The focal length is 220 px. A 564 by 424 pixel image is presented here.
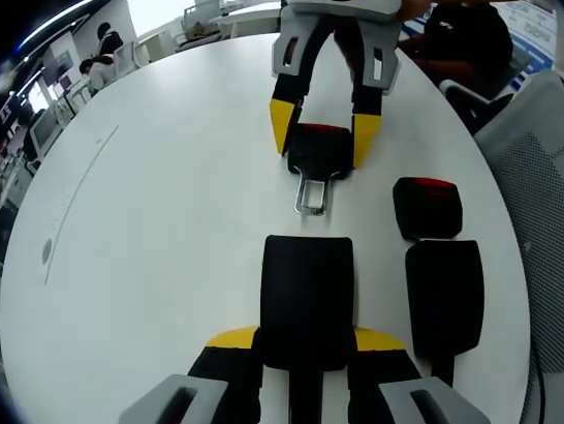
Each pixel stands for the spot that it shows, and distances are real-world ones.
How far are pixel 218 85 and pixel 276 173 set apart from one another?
227 millimetres

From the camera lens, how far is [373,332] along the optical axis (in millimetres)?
87

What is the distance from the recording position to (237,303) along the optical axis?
138 millimetres

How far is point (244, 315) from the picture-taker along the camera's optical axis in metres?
0.133

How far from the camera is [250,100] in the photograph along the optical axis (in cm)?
26.0

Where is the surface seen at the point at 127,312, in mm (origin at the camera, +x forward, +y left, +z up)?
(137, 134, -82)

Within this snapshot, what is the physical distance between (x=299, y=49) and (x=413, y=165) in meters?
0.151

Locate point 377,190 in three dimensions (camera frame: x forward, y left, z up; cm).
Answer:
(17.3, -8.1, 1.9)

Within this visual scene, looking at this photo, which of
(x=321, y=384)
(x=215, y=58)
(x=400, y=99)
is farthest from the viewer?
(x=215, y=58)

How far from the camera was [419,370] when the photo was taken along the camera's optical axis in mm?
96

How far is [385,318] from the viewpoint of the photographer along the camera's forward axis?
122mm

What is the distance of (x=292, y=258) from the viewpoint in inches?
4.23

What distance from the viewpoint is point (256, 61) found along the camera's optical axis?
1.130ft

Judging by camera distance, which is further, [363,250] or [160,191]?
[160,191]

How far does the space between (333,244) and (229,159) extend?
0.141 metres

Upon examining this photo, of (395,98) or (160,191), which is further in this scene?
(395,98)

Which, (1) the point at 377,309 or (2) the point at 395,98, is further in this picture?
(2) the point at 395,98

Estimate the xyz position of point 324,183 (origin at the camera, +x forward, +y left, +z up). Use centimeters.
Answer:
(16.9, -3.3, 2.3)

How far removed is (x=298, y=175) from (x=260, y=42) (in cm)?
46.3

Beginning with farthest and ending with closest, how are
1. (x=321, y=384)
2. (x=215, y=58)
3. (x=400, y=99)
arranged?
1. (x=215, y=58)
2. (x=400, y=99)
3. (x=321, y=384)

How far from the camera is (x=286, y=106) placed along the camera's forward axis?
16.0 cm

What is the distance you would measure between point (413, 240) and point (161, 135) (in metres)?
0.306
